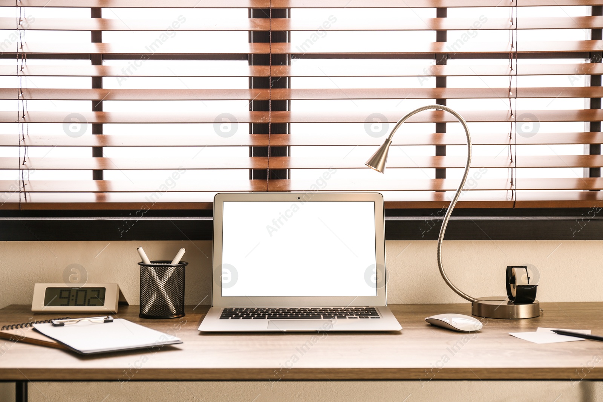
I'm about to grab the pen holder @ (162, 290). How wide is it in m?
0.079 metres.
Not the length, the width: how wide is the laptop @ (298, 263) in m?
0.325 metres.
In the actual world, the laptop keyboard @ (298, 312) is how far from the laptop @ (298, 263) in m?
0.108 metres.
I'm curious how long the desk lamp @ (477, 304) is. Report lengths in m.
0.404 metres.
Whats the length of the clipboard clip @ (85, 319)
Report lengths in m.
0.104 metres.
